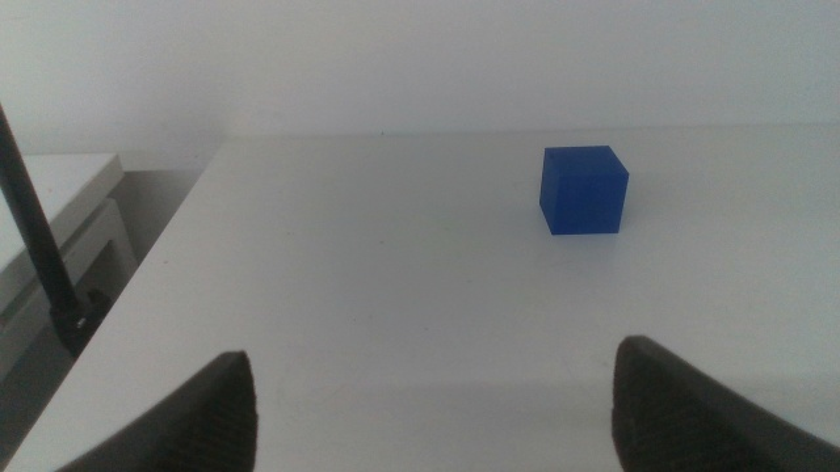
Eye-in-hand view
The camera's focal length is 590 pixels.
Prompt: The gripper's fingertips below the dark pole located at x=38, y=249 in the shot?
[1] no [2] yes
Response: 2

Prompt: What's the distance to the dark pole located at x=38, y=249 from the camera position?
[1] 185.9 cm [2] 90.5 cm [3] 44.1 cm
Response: 3

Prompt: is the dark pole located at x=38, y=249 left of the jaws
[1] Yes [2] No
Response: 1

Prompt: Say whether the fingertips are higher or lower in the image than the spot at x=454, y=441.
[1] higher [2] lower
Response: 1

